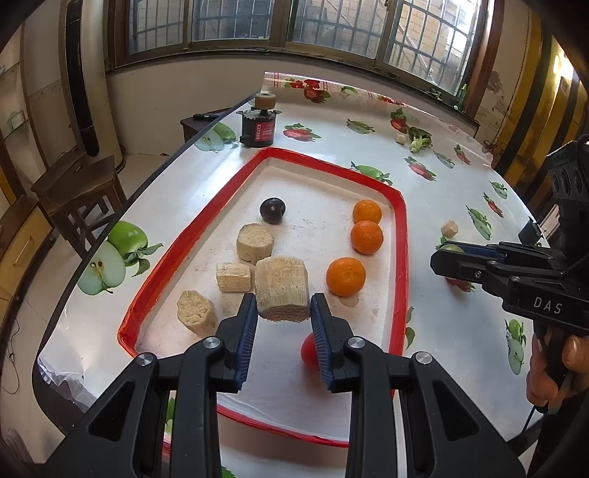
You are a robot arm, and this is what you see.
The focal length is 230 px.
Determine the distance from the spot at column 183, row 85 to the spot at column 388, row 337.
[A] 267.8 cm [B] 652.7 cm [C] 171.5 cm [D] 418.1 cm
C
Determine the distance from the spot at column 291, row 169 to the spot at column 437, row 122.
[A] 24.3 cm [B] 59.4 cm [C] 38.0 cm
B
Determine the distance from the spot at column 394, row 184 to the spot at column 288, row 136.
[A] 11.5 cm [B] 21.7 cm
B
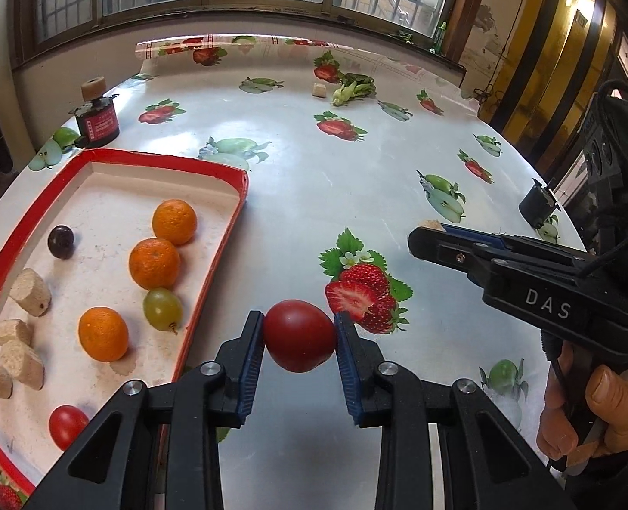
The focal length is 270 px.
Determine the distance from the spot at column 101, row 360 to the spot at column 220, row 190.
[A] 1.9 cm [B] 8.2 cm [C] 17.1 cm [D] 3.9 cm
C
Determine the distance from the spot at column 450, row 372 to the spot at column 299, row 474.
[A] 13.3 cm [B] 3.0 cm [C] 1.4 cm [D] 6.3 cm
A
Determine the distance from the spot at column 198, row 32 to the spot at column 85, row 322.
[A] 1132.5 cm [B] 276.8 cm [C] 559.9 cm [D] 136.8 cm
D
